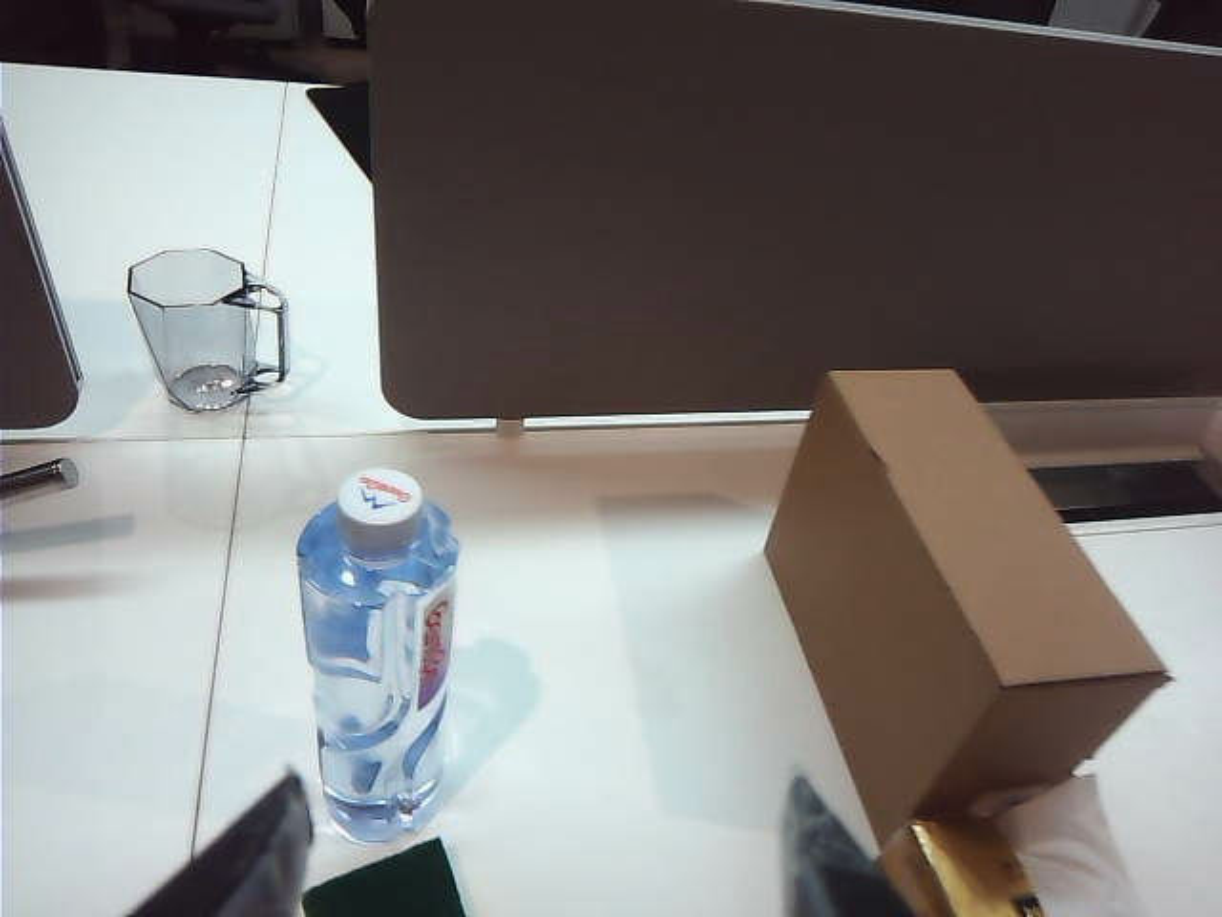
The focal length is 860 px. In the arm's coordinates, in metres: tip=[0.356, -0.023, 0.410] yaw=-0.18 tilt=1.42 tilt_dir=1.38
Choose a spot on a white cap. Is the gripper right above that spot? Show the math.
White cap: pixel (379, 501)
Going straight down, the gripper lands: below the picture
Gap right in the picture ≈ -0.073 m
Gap up in the picture ≈ 0.198 m
Picture right, in the arm's axes = (cos(yaw), sin(yaw)) = (cos(-0.18), sin(-0.18)) = (0.984, -0.179)
Picture up, in the arm's axes = (-sin(yaw), cos(yaw)) = (0.179, 0.984)
Move = gap right × picture right + gap up × picture up = -0.073 × (0.984, -0.179) + 0.198 × (0.179, 0.984) = (-0.036, 0.208) m
New position = tip + move = (0.356, -0.023) + (-0.036, 0.208) = (0.320, 0.185) m
Distance to move = √((-0.036)² + 0.208²) = 0.211 m
Lined up (within 0.02 m)? 0.211 ≥ 0.02, so no
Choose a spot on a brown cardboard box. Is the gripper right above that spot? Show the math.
Brown cardboard box: pixel (978, 660)
Going straight down, the gripper lands: below the picture
Gap right in the picture ≈ 0.194 m
Gap up in the picture ≈ 0.216 m
Picture right, in the arm's axes = (cos(yaw), sin(yaw)) = (cos(-0.18), sin(-0.18)) = (0.984, -0.179)
Picture up, in the arm's axes = (-sin(yaw), cos(yaw)) = (0.179, 0.984)
Move = gap right × picture right + gap up × picture up = 0.194 × (0.984, -0.179) + 0.216 × (0.179, 0.984) = (0.230, 0.178) m
New position = tip + move = (0.356, -0.023) + (0.230, 0.178) = (0.586, 0.155) m
Distance to move = √(0.230² + 0.178²) = 0.291 m
Lined up (within 0.02 m)? 0.291 ≥ 0.02, so no
